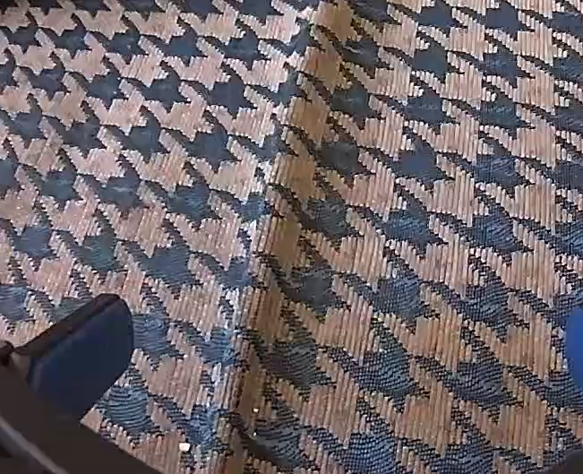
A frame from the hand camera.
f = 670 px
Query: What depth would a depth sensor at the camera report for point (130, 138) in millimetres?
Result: About 221 mm from the camera.
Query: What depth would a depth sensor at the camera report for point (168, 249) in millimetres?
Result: About 196 mm from the camera.
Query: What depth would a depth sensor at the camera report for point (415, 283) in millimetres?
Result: About 179 mm from the camera.
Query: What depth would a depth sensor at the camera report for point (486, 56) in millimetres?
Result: About 215 mm from the camera.
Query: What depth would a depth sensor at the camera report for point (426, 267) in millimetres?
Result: About 181 mm from the camera.
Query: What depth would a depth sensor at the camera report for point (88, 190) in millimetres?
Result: About 212 mm from the camera.
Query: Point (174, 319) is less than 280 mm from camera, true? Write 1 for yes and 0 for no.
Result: 1
